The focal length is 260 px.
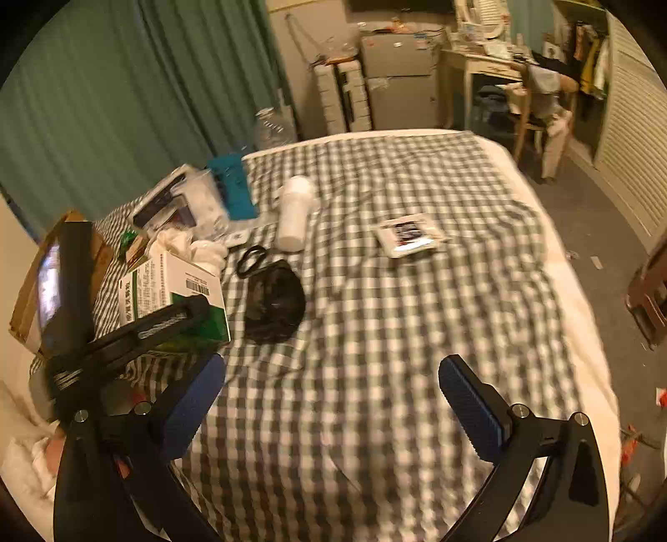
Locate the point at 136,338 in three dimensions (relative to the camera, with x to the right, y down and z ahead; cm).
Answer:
(-11.6, 3.4, 11.5)

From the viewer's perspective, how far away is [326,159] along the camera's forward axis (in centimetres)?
36.3

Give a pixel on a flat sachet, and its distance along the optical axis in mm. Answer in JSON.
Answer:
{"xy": [411, 236], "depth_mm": 250}

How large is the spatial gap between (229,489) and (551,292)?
13.77 inches

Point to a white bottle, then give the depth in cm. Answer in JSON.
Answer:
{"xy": [294, 213], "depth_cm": 28.5}

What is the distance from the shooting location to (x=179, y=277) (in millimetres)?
190

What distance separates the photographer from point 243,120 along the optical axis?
5.607 feet

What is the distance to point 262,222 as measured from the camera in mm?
334

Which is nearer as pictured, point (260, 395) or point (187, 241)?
point (260, 395)

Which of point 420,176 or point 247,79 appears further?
point 247,79

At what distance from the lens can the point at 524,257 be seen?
7.92 inches

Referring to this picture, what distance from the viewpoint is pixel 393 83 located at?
1.16m

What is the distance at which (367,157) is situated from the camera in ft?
1.16

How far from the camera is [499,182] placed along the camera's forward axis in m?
0.28

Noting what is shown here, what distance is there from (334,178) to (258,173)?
134 mm

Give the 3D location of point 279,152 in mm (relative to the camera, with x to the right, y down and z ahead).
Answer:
(-93, -217, 394)

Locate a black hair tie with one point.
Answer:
[252,259]

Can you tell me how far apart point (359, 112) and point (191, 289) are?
1.55 meters

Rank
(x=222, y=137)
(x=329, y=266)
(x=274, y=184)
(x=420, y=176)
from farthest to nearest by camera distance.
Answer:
(x=222, y=137) > (x=274, y=184) > (x=420, y=176) > (x=329, y=266)

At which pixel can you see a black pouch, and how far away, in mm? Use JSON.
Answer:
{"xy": [273, 307], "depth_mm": 217}

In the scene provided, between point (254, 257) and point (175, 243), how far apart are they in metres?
0.11
